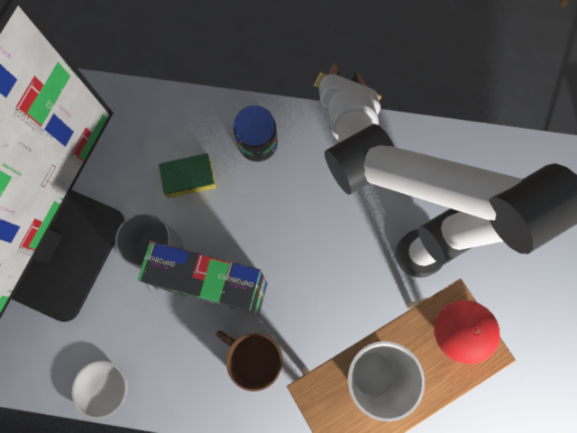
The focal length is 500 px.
the mug at (252,360) distance to camera (cm) = 86.6
camera depth of the jar at (255,133) (cm) = 86.4
camera-to-cup at (386,381) distance (cm) = 63.6
which farther the bowl at (99,390) vs point (418,179) = bowl at (99,390)
distance between the bowl at (99,390) and the jar at (255,133) (cm) = 51.3
the cup at (386,381) ↔ the mug at (252,360) distance (cm) = 29.8
